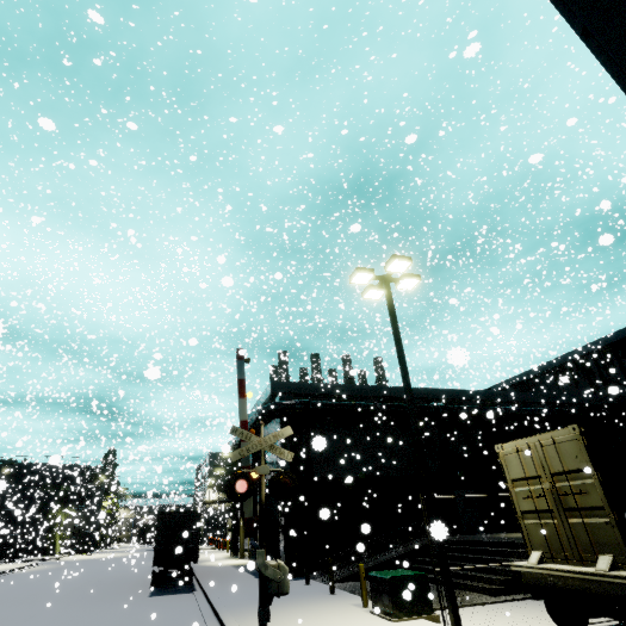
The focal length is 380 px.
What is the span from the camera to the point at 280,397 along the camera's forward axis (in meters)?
25.0

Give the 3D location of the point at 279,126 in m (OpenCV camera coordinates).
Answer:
(-0.49, -2.56, 5.19)

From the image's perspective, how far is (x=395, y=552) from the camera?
2031cm

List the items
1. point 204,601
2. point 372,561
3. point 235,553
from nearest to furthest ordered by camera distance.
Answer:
point 204,601 → point 372,561 → point 235,553

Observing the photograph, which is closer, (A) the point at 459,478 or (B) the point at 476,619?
(B) the point at 476,619

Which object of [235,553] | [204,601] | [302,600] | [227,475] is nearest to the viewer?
[302,600]

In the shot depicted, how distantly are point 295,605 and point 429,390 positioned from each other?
1794 cm

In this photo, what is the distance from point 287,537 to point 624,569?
1719 centimetres

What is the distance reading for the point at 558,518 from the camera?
9054 mm

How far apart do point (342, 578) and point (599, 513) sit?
46.5 feet

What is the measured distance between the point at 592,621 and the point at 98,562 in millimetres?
47173

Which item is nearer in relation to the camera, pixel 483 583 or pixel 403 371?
pixel 403 371

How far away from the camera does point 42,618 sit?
14.3 meters

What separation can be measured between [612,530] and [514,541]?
407 inches

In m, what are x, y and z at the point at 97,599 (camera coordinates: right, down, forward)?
(-10.59, 13.95, 18.06)

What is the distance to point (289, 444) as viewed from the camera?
23772 mm

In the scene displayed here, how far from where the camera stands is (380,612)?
11.7 metres

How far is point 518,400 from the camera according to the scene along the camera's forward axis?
30.7 metres

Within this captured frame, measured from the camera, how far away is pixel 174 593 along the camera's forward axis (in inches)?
745

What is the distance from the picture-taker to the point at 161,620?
13.3m

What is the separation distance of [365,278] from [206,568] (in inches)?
1014

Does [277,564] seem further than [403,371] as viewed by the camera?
No

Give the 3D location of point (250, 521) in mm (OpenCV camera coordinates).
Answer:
(-1694, 5517, 10072)
